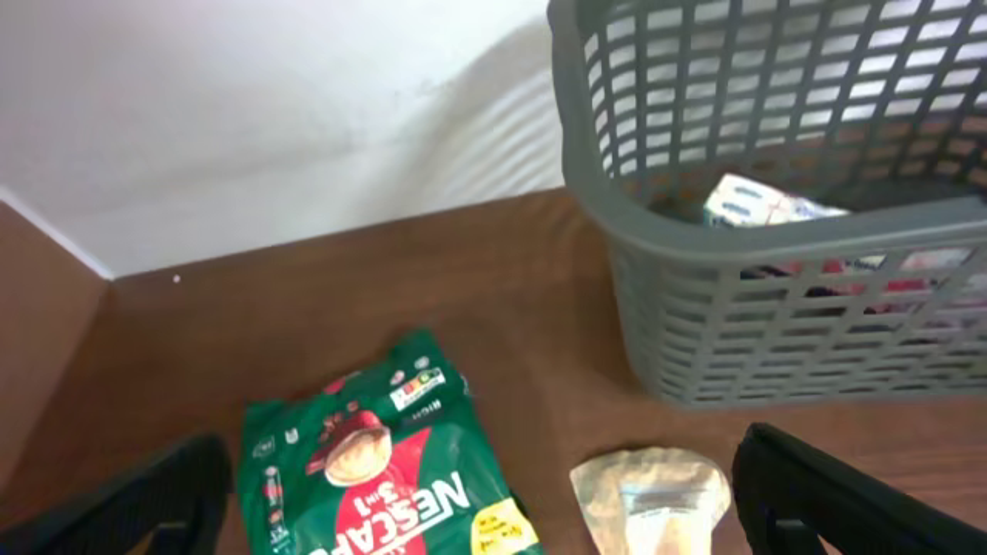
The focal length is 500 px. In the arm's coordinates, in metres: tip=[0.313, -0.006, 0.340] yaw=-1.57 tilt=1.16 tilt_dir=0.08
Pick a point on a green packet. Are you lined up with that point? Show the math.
Green packet: pixel (372, 480)
Spot straight below the gripper: below the image
Gap right in the image ≈ -0.144 m
Gap up in the image ≈ 0.092 m
Image right, in the arm's axes = (cos(yaw), sin(yaw)) = (cos(-1.57), sin(-1.57)) = (0.001, -1.000)
Image up, in the arm's axes = (-sin(yaw), cos(yaw)) = (1.000, 0.001)
Move = gap right × image right + gap up × image up = -0.144 × (0.001, -1.000) + 0.092 × (1.000, 0.001) = (0.092, 0.144) m
Goal = tip + move = (0.313, -0.006) + (0.092, 0.144) = (0.405, 0.138) m
Distance to move = √(0.092² + 0.144²) = 0.171 m
Lined up (within 0.02 m)? 0.171 ≥ 0.02, so no
